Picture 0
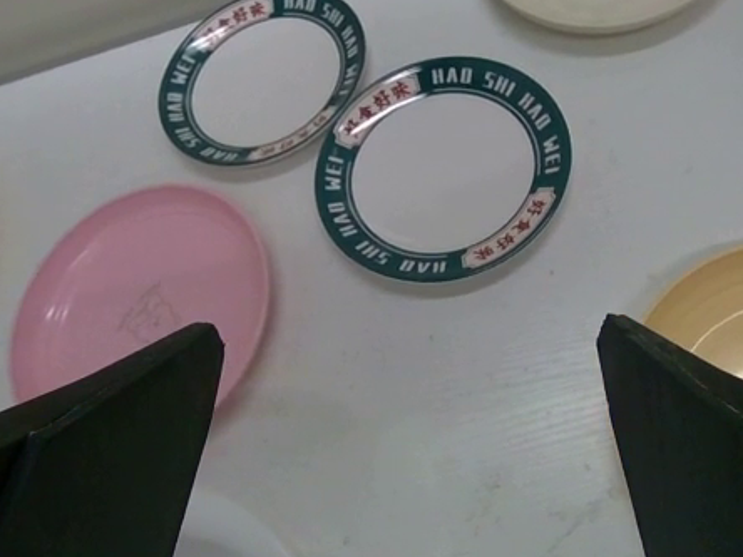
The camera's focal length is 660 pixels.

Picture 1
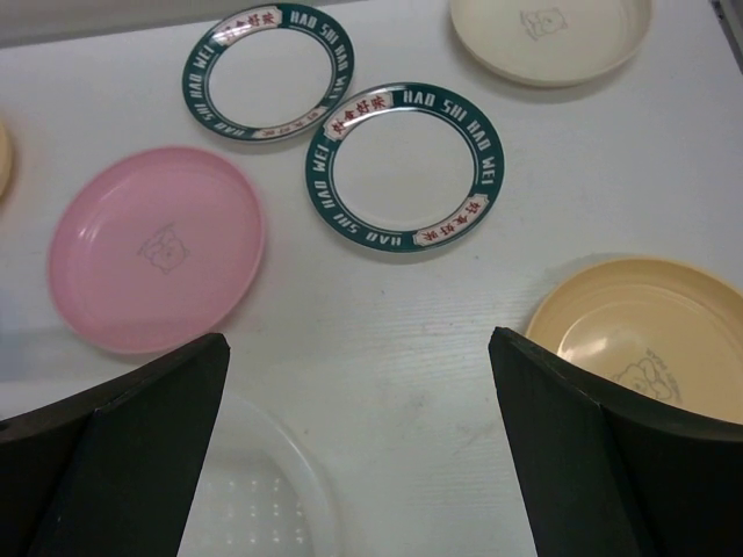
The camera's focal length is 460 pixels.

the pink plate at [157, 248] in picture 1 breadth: 19.6 cm.
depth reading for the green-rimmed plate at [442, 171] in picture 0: 46.7 cm.
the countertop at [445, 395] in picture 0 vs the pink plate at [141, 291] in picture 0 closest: The countertop.
